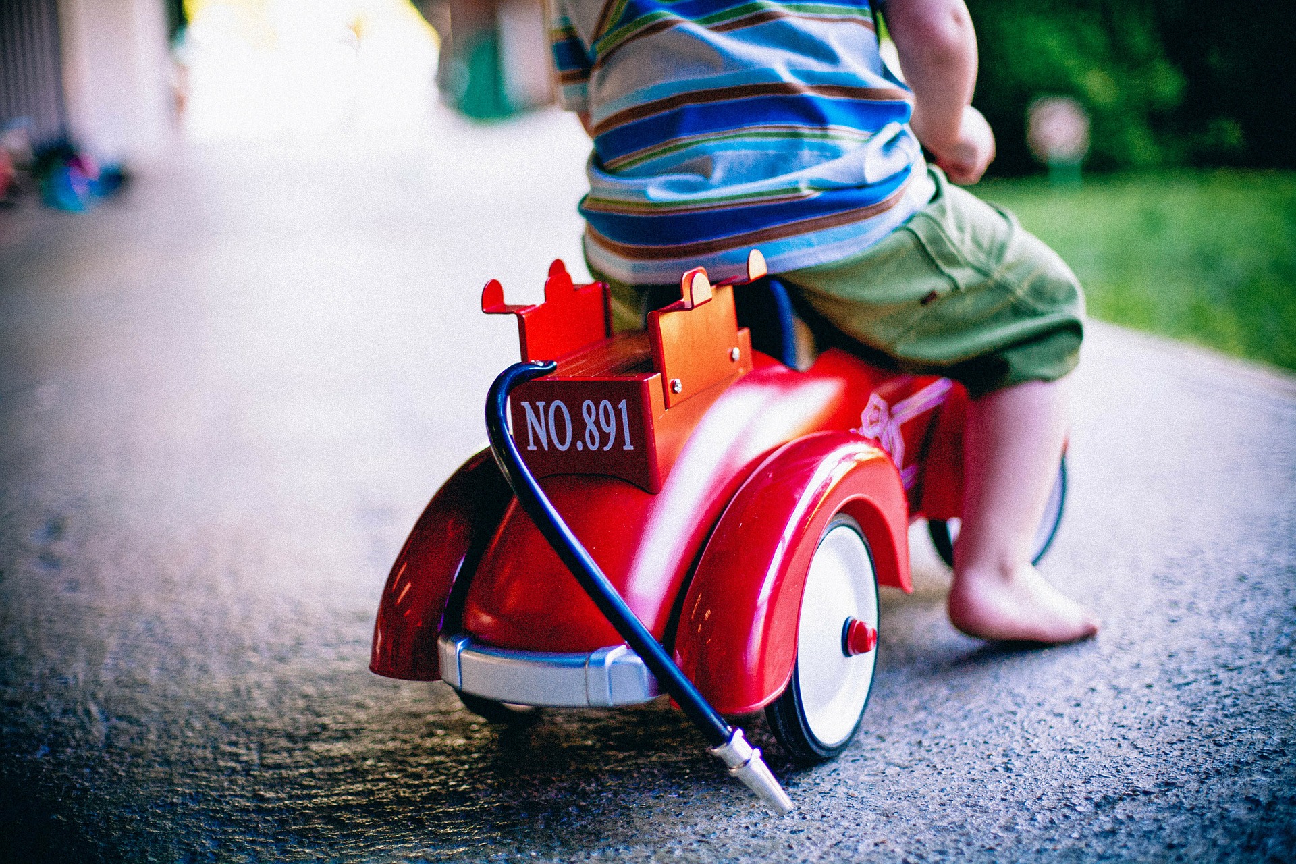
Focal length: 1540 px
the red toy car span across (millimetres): 403
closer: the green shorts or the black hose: black hose
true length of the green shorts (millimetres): 385
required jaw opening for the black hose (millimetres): 17
